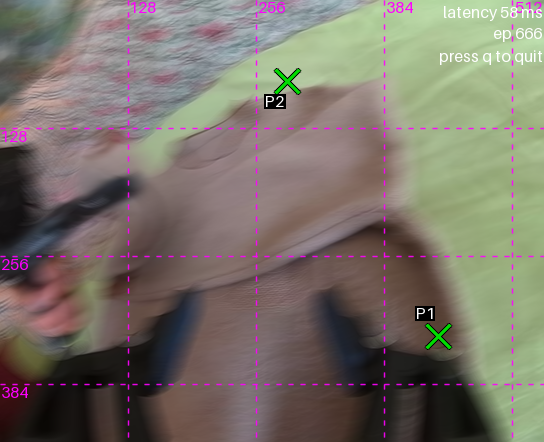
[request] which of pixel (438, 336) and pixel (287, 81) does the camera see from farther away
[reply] pixel (287, 81)
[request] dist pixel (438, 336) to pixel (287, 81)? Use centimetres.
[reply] 33.1 cm
